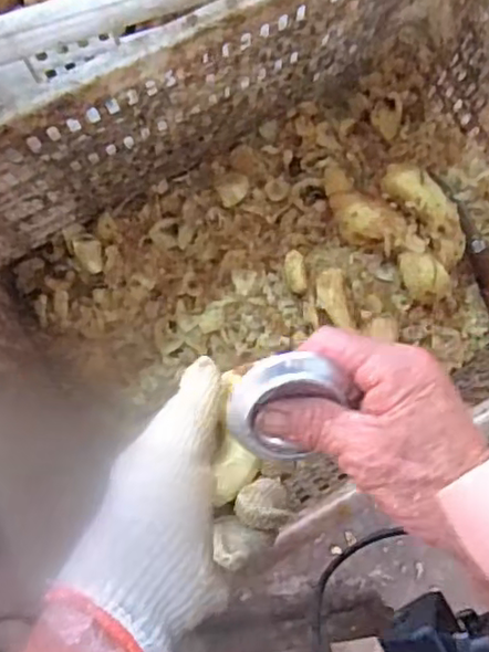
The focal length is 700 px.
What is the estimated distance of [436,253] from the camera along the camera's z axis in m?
0.670

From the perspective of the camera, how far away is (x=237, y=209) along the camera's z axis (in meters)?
0.704

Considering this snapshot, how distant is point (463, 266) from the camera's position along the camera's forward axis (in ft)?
2.328

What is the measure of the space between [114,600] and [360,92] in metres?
0.592

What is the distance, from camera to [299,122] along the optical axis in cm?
71.6

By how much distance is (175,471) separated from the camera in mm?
321

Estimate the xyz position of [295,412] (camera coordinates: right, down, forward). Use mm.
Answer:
(24, 40, 325)

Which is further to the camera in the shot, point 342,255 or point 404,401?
point 342,255

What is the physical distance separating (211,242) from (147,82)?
0.692 ft

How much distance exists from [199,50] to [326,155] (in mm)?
238

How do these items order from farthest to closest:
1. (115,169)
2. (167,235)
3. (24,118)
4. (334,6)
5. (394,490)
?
(167,235), (115,169), (334,6), (24,118), (394,490)

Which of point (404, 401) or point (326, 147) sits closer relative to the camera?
point (404, 401)

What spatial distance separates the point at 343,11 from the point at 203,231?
24.7 centimetres

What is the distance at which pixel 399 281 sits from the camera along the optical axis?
26.51 inches

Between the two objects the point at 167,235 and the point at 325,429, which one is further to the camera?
the point at 167,235

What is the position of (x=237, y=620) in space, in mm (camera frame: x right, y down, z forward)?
(-6, 291, 693)

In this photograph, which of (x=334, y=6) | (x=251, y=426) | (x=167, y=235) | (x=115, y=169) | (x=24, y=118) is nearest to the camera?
(x=251, y=426)

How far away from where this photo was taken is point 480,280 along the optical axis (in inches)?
27.54

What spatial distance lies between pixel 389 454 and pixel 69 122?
35.4 centimetres

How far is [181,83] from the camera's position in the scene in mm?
538

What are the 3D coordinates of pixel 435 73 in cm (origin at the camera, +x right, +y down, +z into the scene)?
(19.2, -25.4, 68.5)

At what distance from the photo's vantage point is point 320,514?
17.69 inches

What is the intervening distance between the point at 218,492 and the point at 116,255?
0.404 meters
